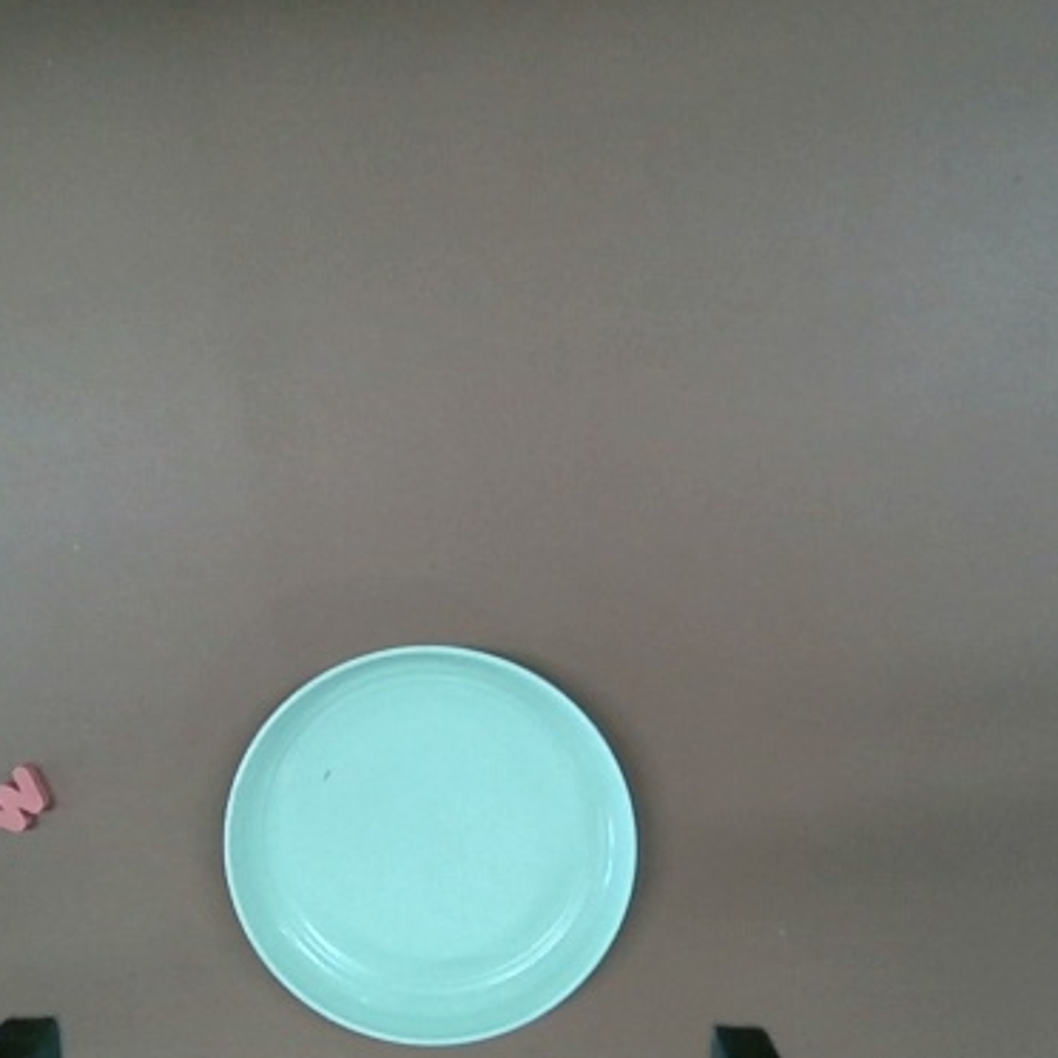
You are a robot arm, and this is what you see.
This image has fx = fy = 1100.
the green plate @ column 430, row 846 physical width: 20.0 cm
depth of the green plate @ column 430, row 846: 54.9 cm
